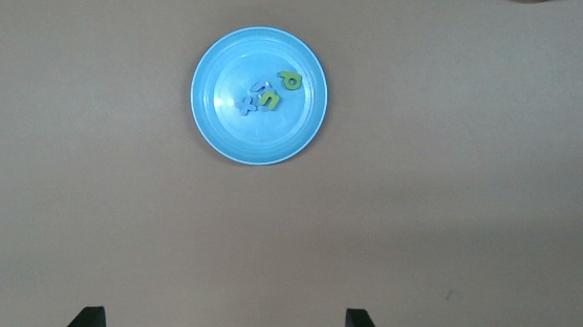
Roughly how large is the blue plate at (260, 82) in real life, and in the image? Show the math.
Real span: about 19.7 cm
Edges: (258, 27), (258, 164)
Apparent span = 164 - 27 = 137 px
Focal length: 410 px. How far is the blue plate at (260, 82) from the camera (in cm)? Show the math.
Depth = focal length * real span / apparent span = 410 * 19.7 / 137 = 59.0 cm
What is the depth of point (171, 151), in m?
0.627
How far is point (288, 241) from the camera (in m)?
0.639
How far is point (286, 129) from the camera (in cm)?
61.1
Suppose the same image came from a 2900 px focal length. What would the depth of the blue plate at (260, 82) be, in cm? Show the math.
Depth = focal length * real span / apparent span = 2900 * 19.7 / 137 = 417.0 cm
